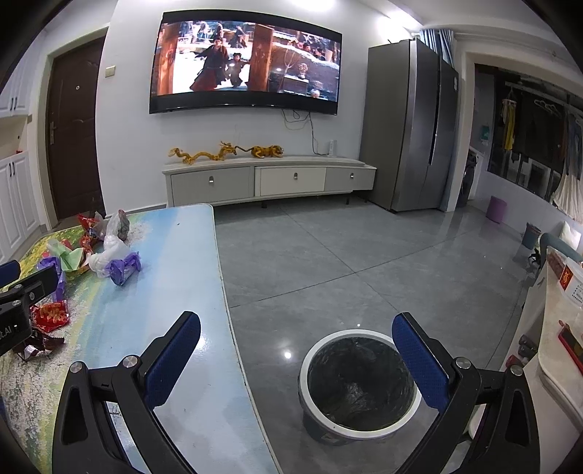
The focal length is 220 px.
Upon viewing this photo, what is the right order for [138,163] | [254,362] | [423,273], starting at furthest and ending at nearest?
[138,163], [423,273], [254,362]

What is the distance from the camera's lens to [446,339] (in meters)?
0.72

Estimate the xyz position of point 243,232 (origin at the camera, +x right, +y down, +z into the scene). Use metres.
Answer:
(-0.338, -0.105, 1.397)

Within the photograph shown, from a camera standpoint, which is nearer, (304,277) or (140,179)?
(304,277)

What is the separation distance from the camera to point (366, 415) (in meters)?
0.43

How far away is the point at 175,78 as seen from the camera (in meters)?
1.04

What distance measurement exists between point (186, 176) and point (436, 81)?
232.0 centimetres

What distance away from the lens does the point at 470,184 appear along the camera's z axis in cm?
254.0

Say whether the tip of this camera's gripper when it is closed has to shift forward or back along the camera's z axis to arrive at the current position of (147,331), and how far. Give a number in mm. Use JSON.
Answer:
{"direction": "forward", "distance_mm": 61}

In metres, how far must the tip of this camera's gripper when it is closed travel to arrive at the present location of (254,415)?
0.10

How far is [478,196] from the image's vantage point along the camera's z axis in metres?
2.76

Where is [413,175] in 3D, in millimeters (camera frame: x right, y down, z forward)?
(1071, -676, 1799)

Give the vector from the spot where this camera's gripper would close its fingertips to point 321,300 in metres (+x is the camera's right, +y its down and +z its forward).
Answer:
(0.102, 0.178, 0.791)

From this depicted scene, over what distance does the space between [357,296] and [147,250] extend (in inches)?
33.12

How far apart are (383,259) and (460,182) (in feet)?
6.66

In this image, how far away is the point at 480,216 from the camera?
8.036 feet

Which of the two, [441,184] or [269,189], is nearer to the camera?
[269,189]

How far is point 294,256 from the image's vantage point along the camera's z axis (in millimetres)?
1194

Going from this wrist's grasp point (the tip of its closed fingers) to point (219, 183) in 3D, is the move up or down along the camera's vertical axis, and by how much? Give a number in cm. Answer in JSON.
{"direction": "up", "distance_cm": 47.8}

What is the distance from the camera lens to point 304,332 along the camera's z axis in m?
0.76

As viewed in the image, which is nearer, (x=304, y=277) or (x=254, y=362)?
(x=254, y=362)

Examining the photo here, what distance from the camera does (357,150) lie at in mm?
2114

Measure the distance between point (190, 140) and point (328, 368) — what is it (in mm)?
1669

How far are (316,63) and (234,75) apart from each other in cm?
70.9

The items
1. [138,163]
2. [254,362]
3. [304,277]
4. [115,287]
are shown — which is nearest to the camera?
[115,287]

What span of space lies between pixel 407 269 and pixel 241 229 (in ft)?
3.46

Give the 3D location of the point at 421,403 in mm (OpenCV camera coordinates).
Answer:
(388, 484, 498)
